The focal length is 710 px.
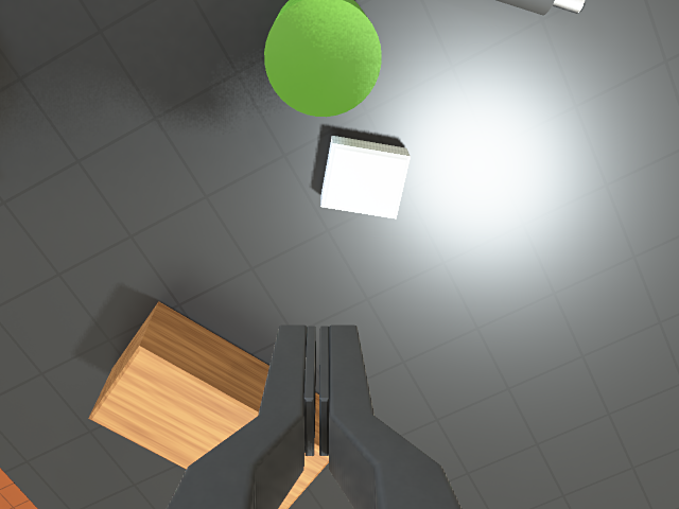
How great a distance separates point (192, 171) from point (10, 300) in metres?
0.088

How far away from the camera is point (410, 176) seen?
25.2 centimetres

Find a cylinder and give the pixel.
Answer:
[323,56]

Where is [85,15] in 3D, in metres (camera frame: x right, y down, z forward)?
(-0.081, -0.077, 0.227)

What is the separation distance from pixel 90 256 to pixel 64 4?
0.087 m

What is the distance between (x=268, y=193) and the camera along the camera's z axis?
25.3 cm

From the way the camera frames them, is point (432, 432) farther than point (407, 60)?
Yes

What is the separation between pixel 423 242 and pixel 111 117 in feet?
0.387

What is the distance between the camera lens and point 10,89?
235 mm

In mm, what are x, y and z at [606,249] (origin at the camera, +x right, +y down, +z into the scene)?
(99, -2, 266)

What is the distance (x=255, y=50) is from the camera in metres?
0.233

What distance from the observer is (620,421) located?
0.298m

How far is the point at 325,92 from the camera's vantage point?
0.198 meters

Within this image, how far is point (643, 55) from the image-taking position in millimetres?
237

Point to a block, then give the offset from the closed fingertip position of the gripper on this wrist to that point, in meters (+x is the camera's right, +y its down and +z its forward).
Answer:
(364,177), offset (0.013, -0.047, 0.082)

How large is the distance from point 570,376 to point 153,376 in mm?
164

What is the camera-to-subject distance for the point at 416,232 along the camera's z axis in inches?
10.25
